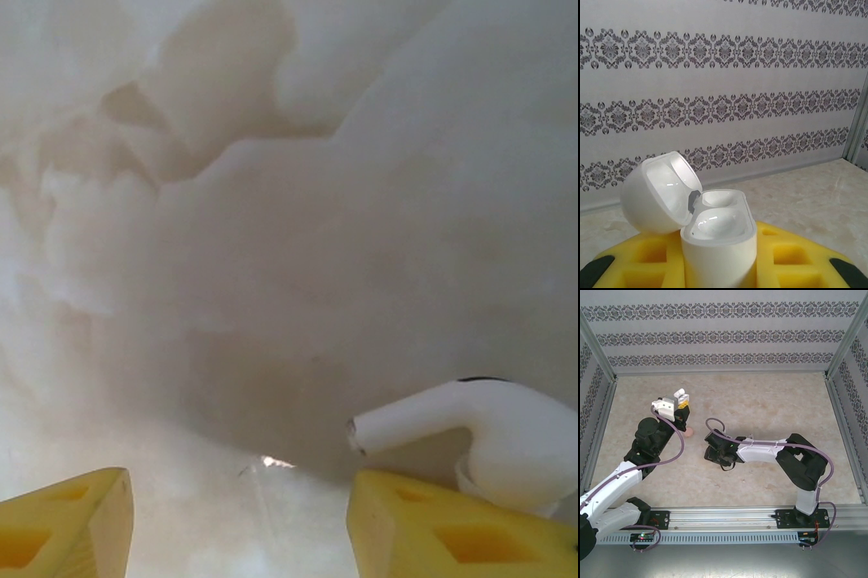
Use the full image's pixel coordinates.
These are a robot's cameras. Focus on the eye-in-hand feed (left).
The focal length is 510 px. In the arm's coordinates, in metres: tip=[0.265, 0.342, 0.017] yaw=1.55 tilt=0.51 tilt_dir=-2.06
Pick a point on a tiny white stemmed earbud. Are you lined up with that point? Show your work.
Tiny white stemmed earbud: at (499, 439)
Where the gripper would land: (262, 470)
Offset right in the picture ≈ 0.041 m
Offset up in the picture ≈ 0.018 m
Picture right, in the arm's axes = (cos(yaw), sin(yaw)) = (cos(1.55), sin(1.55)) = (0.021, 1.000)
Picture up, in the arm's axes = (-sin(yaw), cos(yaw)) = (-1.000, 0.021)
Move = offset right × picture right + offset up × picture up = 0.041 × (0.021, 1.000) + 0.018 × (-1.000, 0.021) = (-0.017, 0.041) m
Target = tip + move = (0.265, 0.342) + (-0.017, 0.041) = (0.248, 0.383) m
Distance to move = √((-0.017)² + 0.041²) = 0.044 m
Lined up (within 0.02 m)? 0.044 ≥ 0.02, so no
